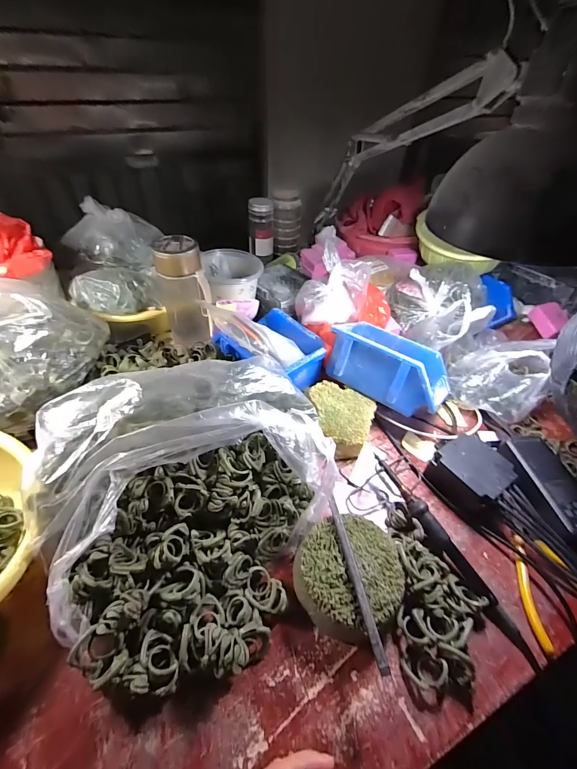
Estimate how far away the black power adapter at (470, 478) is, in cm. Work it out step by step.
Endpoints: (427, 463), (495, 515)
Real size ≈ 10.9 cm
Apparent size = √((495 - 427)² + (515 - 463)²) = 86 px
Focal length ≈ 320 px
Depth = focal length × real size / apparent size = 320 × 10.9 / 86 = 40.6 cm
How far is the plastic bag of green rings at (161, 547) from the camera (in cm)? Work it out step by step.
Endpoints: (161, 369), (161, 697)
Real size ≈ 33.9 cm
Apparent size = 697 - 369 = 328 px
Depth = focal length × real size / apparent size = 320 × 33.9 / 328 = 33.1 cm
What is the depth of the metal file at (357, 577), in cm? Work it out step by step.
Endpoints: (330, 498), (386, 676)
Real size ≈ 17.9 cm
Apparent size = √((386 - 330)² + (676 - 498)²) = 187 px
Depth = focal length × real size / apparent size = 320 × 17.9 / 187 = 30.6 cm
